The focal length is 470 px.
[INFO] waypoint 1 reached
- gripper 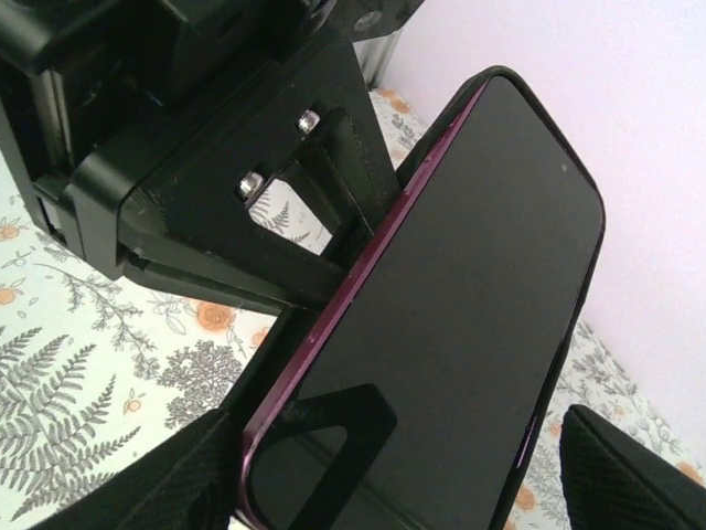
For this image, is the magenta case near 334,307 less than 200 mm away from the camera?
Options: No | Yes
Yes
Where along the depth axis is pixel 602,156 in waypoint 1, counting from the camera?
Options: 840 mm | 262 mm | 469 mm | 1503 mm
469 mm
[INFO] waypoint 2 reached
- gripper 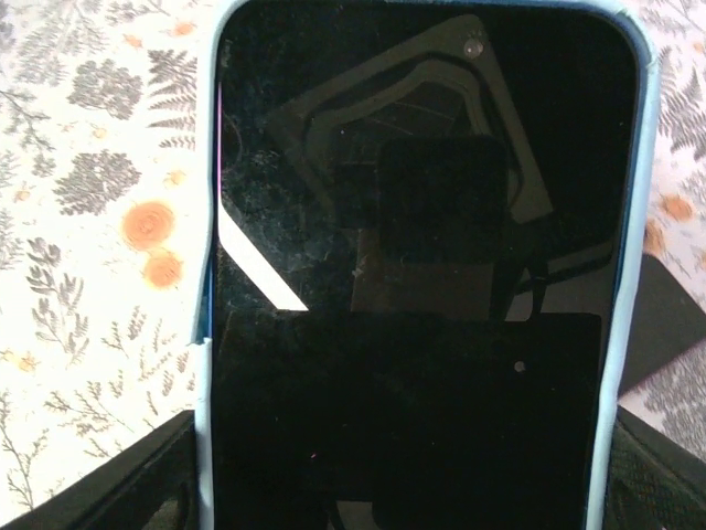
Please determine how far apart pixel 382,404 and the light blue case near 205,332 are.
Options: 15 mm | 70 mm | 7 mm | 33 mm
33 mm
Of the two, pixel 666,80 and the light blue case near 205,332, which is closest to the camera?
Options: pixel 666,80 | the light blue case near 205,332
the light blue case near 205,332
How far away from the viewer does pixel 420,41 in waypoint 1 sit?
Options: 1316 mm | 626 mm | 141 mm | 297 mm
626 mm
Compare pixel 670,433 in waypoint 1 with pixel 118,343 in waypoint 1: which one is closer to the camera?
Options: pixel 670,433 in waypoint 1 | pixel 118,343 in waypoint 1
pixel 118,343 in waypoint 1
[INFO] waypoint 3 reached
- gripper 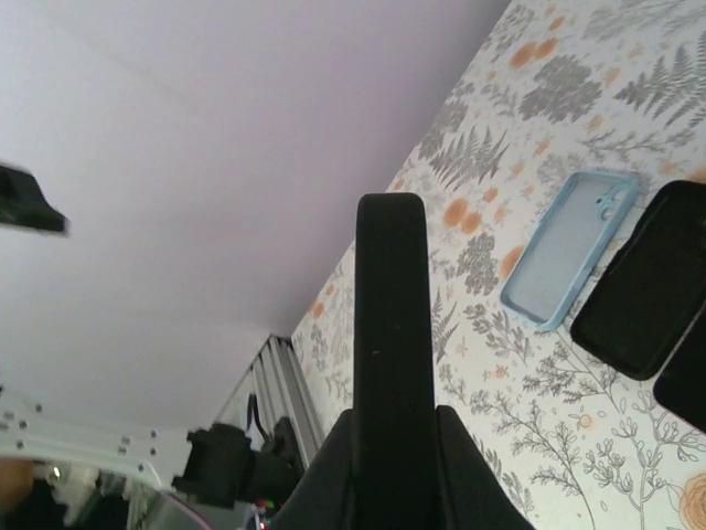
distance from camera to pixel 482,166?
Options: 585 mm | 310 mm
585 mm
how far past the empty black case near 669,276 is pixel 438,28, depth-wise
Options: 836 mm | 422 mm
422 mm
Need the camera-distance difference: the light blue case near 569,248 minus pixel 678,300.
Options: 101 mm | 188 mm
101 mm
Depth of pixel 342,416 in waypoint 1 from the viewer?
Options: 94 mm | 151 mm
94 mm
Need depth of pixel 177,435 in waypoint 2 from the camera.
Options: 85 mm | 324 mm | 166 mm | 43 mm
85 mm
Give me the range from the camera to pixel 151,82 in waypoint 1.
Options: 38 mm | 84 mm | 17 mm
84 mm
